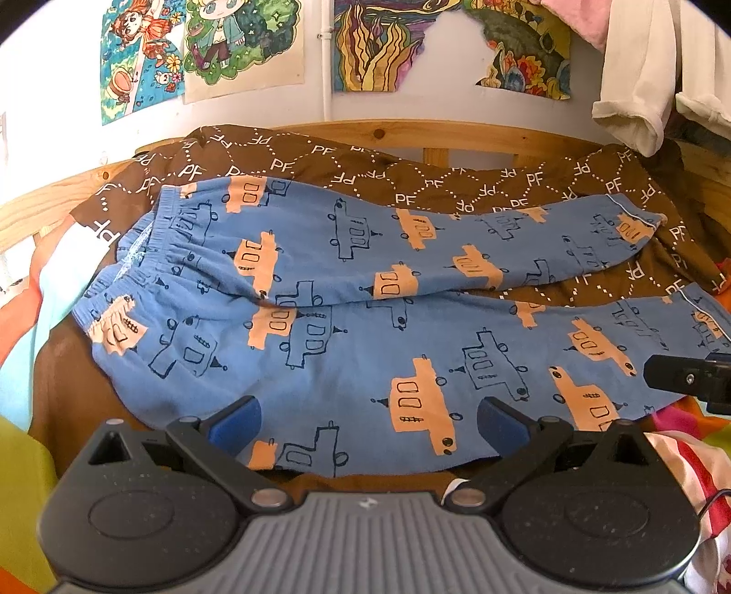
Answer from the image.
If you stretched a string from the surface at (456, 95) straight to the brown blanket at (457, 183), how long would it be? Roughly is fine. Answer: around 223 millimetres
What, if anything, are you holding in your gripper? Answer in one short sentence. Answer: I'm not holding anything.
Quick one: depth of the surface at (589, 374)? Roughly is fine. Answer: around 227 millimetres
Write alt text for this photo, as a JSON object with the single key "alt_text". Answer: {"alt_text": "A blue cloth printed with orange and dark outlined figures lies over a brown patterned cloth in front of a wooden rail, with colorful pictures on the white wall behind and a robot gripper in the foreground."}
is the brown blanket at (457, 183) more distant from the lens than the surface at (368, 266)
Reply YES or NO. Answer: YES
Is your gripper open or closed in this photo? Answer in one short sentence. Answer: My gripper is open.
Length of the straight line joining the surface at (589, 374) and the surface at (116, 435)? Roughly is fine. Answer: around 293 millimetres
